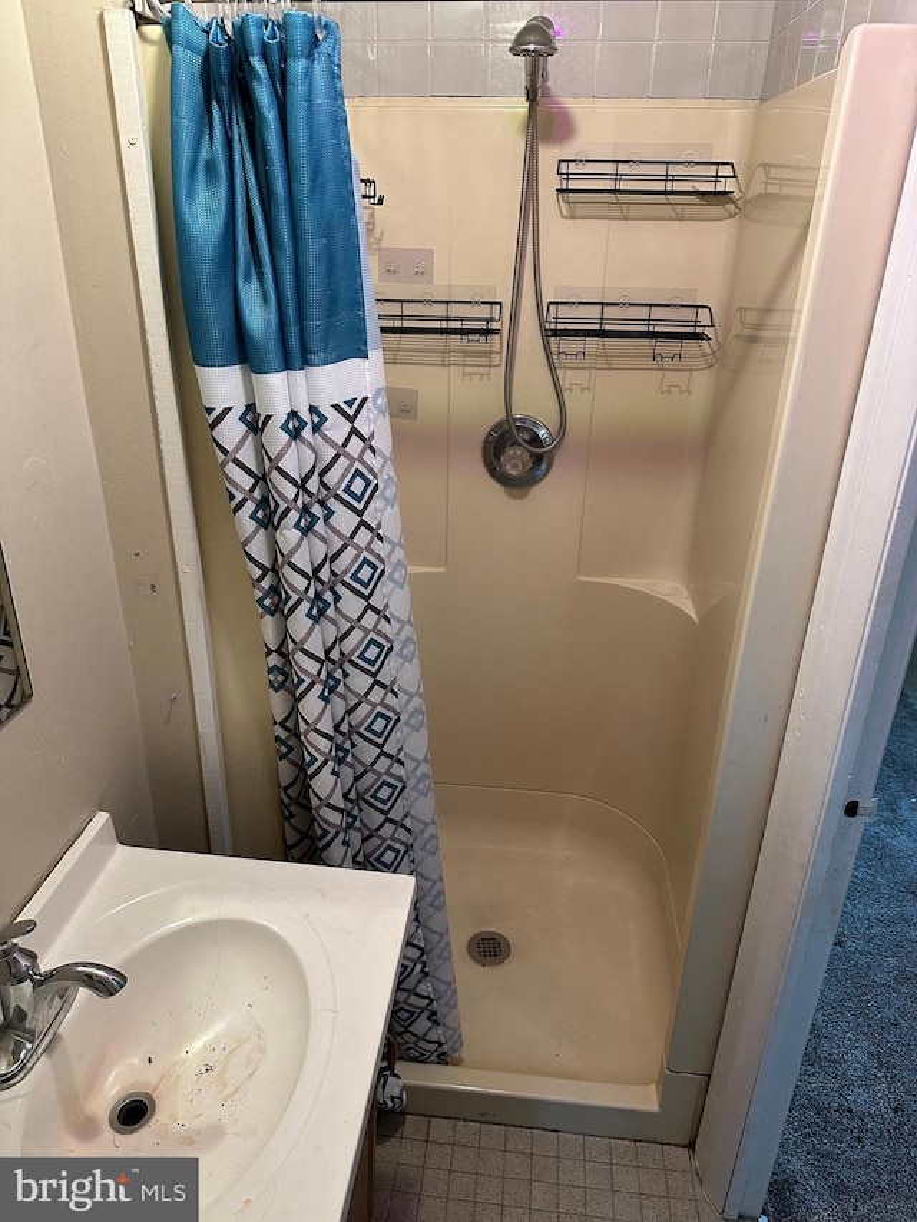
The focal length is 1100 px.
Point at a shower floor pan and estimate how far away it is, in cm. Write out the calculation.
Location: (555, 963)
Edges: (543, 794), (563, 1126)
Size in the image = √((563 − 543)² + (1126 − 794)²) = 333 px
Physical size ≈ 60.7 cm
Distance = focal length × physical size ÷ size in the image = 1100 × 60.7 ÷ 333 = 200.5 cm
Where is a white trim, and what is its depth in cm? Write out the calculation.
Location: (166, 410)
Edges: (115, 9), (224, 851)
Size in the image = √((224 − 115)² + (851 − 9)²) = 849 px
Physical size ≈ 100.8 cm
Distance = focal length × physical size ÷ size in the image = 1100 × 100.8 ÷ 849 = 130.6 cm
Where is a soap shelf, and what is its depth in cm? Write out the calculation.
Location: (648, 188)
Edges: (559, 185), (740, 192)
Size in the image = √((740 − 559)² + (192 − 185)²) = 181 px
Physical size ≈ 31.3 cm
Distance = focal length × physical size ÷ size in the image = 1100 × 31.3 ÷ 181 = 190.2 cm
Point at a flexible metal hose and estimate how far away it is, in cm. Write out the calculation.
Location: (517, 270)
Edges: (529, 60), (532, 453)
Size in the image = √((532 − 529)² + (453 − 60)²) = 393 px
Physical size ≈ 68.1 cm
Distance = focal length × physical size ÷ size in the image = 1100 × 68.1 ÷ 393 = 190.6 cm
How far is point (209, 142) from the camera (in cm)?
123.8
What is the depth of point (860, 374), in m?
1.331
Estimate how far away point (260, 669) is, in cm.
148.8
